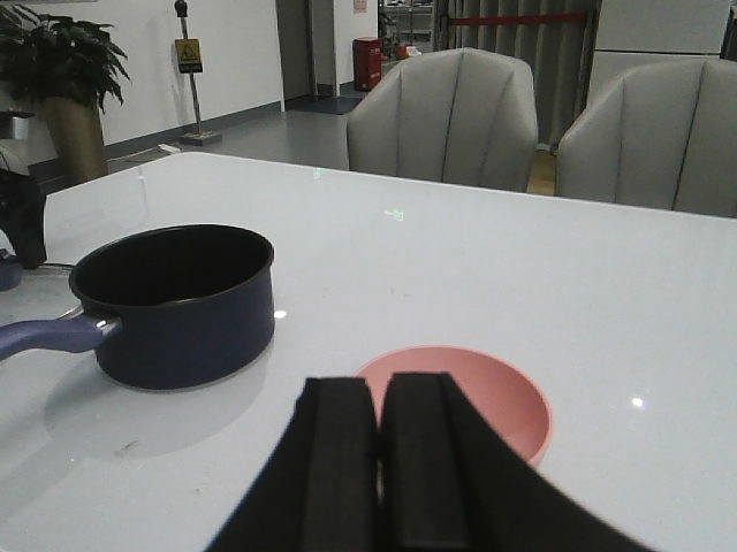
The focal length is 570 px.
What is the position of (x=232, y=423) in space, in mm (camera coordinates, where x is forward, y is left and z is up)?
(436, 102, -123)

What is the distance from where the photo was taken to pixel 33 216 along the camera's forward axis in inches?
21.20

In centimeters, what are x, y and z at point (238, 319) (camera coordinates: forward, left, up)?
(47.1, 10.5, -4.7)

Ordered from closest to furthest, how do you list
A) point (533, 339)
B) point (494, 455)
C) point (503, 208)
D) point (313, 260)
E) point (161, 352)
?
point (494, 455), point (161, 352), point (533, 339), point (313, 260), point (503, 208)

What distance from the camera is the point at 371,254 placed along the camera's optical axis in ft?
2.357

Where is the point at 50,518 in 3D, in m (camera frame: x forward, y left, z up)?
(0.360, 0.199, -0.161)

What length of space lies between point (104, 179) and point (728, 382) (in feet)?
3.195

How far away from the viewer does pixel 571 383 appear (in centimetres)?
47.6

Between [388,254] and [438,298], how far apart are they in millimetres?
127

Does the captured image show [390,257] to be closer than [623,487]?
No

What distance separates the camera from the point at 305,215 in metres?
0.847

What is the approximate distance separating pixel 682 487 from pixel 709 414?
0.091 meters

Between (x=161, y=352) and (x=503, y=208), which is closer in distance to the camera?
(x=161, y=352)

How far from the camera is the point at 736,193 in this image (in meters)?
1.132

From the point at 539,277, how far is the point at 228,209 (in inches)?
18.89

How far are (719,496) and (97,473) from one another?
41.3 centimetres

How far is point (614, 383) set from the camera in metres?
0.475

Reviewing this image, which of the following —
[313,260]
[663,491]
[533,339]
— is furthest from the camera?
[313,260]

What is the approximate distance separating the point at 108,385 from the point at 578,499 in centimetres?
37.5

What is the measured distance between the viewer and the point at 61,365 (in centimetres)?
51.0

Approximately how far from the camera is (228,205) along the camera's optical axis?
0.894m

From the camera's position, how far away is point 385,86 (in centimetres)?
143.5

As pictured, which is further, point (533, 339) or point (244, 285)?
point (533, 339)
